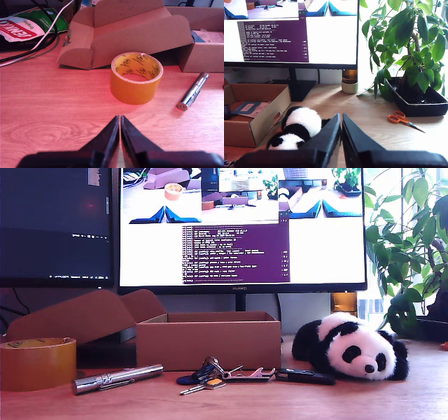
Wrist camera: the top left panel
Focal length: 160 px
The width across the laser pointer at pixel (193, 91) works out to 16 millimeters.
A string stretched from the bare desk at pixel (52, 115) to the laser pointer at pixel (193, 91) would measure 225 millimeters.
